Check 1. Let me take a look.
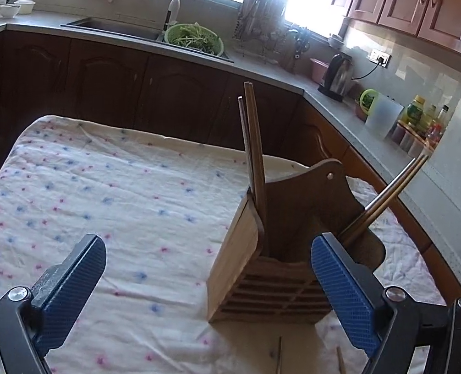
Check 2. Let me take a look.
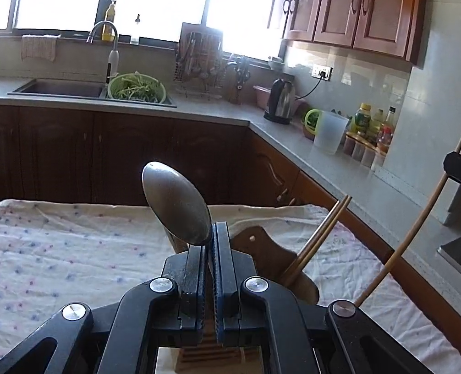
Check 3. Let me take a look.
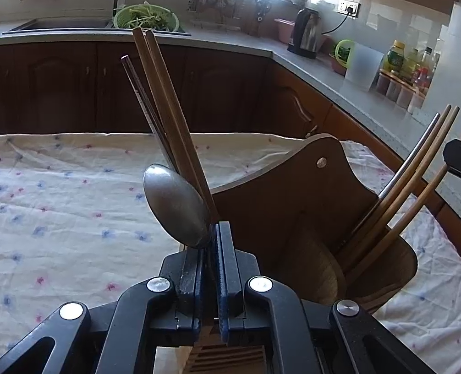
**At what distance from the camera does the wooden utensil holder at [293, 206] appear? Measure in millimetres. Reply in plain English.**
Seen from the camera, the wooden utensil holder at [293, 206] lies at a depth of 167 mm.

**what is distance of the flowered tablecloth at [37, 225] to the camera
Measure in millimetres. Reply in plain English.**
The range from the camera to the flowered tablecloth at [37, 225] is 258 mm.

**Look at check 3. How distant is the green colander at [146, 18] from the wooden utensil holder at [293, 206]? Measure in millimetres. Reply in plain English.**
Straight-line distance, the wooden utensil holder at [293, 206] to the green colander at [146, 18]: 1256 mm.

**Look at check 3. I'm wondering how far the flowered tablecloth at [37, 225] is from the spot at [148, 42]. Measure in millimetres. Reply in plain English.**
The distance of the spot at [148, 42] from the flowered tablecloth at [37, 225] is about 255 mm.

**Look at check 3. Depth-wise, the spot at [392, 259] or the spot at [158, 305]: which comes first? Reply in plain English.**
The nearer to the camera, of the spot at [392, 259] and the spot at [158, 305], is the spot at [158, 305].

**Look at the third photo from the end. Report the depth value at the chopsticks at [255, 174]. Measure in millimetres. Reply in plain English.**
The z-distance from the camera to the chopsticks at [255, 174] is 239 mm.

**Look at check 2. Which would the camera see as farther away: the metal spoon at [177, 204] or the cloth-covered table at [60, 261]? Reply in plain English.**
Of the metal spoon at [177, 204] and the cloth-covered table at [60, 261], the camera is farther from the cloth-covered table.

